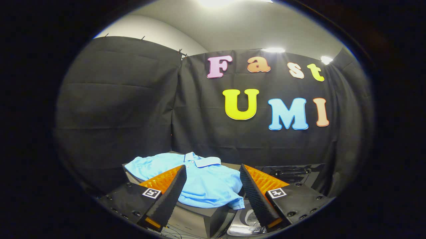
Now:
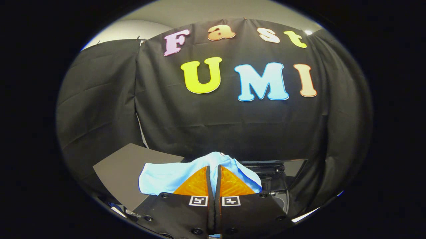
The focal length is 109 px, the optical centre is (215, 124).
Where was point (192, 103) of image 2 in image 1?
[229, 127]
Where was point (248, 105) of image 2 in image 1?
[275, 133]
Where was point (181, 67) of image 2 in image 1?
[223, 92]
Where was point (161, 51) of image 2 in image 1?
[204, 72]
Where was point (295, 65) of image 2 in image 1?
[314, 100]
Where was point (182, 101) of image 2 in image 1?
[219, 123]
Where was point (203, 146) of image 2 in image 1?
hidden
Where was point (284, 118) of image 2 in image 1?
[303, 144]
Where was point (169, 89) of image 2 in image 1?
[209, 110]
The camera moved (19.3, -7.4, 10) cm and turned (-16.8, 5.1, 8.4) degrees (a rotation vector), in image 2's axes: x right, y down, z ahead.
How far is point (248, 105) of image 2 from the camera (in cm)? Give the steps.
Same point in image 1: (275, 133)
Lens distortion: too large to triangulate
Estimated depth ≈ 71.7 cm
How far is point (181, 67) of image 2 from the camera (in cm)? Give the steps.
Same point in image 1: (223, 92)
Lens distortion: too large to triangulate
Estimated depth ≈ 72.2 cm
